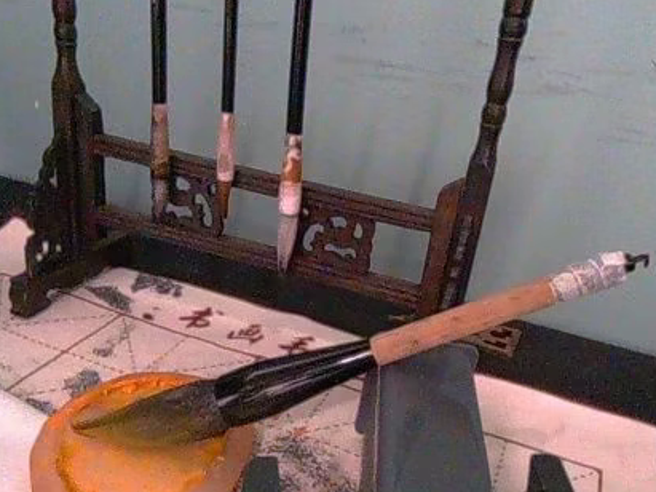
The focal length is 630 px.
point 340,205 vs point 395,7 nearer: point 340,205
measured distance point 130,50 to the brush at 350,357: 36 centimetres
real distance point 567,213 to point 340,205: 17 centimetres
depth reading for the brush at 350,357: 27 centimetres
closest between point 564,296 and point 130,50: point 564,296
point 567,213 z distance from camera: 42 centimetres
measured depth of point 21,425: 31 centimetres
